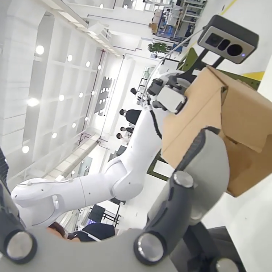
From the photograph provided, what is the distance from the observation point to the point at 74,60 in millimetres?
5601

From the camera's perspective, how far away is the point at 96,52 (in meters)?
6.500

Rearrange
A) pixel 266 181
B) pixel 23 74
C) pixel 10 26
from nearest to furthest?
pixel 266 181 → pixel 10 26 → pixel 23 74

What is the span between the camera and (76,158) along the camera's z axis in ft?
21.543

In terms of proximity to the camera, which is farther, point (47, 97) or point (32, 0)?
point (47, 97)

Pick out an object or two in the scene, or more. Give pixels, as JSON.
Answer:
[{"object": "carton", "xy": [258, 123]}]

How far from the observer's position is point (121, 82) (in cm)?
664.9

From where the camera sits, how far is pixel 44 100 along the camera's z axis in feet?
15.993

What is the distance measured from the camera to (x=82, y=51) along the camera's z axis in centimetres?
585.0

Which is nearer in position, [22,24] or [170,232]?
[170,232]

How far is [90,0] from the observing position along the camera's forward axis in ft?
16.193

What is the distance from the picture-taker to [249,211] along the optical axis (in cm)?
43.7

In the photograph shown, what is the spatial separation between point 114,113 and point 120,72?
5.305 feet

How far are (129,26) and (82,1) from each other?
178.0 cm

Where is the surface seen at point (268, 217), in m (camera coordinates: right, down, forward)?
(0.259, 0.159, 0.381)

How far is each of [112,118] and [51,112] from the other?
8.092 feet

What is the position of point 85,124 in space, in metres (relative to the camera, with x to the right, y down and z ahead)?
(-2.152, -0.478, 7.139)

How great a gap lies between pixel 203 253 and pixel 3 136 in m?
5.266
